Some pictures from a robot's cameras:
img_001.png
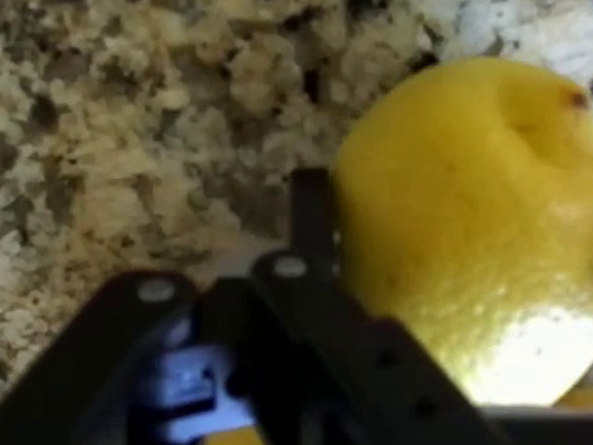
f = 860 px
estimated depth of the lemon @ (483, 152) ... 0.144 m
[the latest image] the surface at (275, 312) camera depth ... 0.115 m
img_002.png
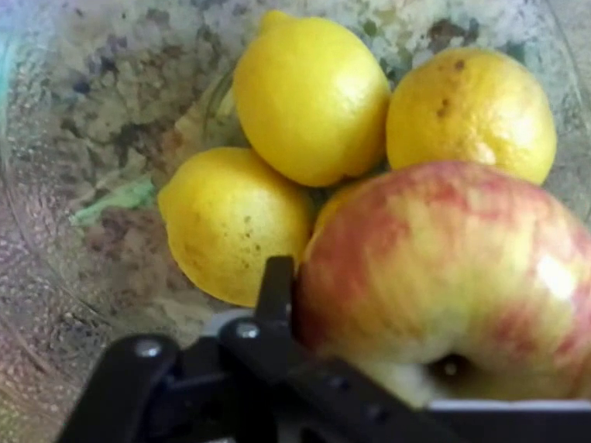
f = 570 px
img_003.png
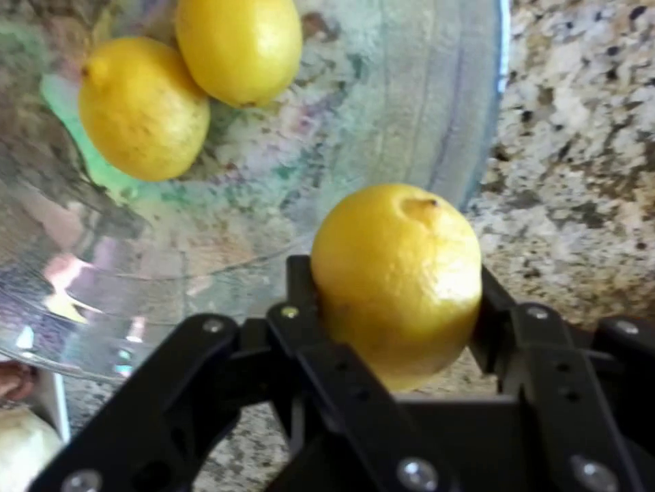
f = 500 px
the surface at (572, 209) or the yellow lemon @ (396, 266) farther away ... the surface at (572, 209)
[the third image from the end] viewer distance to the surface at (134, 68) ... 0.198 m
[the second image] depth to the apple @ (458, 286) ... 0.116 m
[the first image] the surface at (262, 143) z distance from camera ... 0.202 m
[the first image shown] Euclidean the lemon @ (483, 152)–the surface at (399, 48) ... 0.055 m
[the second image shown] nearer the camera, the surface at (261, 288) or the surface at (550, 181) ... the surface at (261, 288)
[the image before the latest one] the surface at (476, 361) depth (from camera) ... 0.124 m
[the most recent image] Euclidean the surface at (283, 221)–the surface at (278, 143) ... 0.051 m
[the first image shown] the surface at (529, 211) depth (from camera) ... 0.141 m
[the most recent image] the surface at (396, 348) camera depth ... 0.133 m
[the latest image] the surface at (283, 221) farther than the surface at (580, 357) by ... 0.216 m
